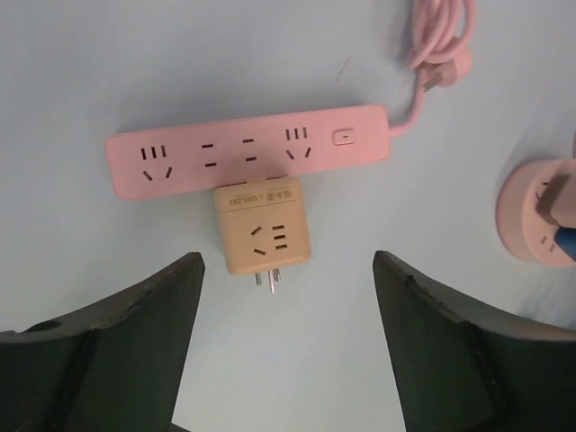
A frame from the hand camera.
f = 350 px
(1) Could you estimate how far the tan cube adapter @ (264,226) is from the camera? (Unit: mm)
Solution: around 223 mm
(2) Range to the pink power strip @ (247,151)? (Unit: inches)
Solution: around 10 in
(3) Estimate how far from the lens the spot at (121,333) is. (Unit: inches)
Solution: around 3 in
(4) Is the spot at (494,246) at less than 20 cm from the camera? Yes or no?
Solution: no
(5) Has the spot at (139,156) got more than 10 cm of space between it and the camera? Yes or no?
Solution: yes
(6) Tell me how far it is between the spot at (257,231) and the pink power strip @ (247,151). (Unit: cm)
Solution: around 6 cm
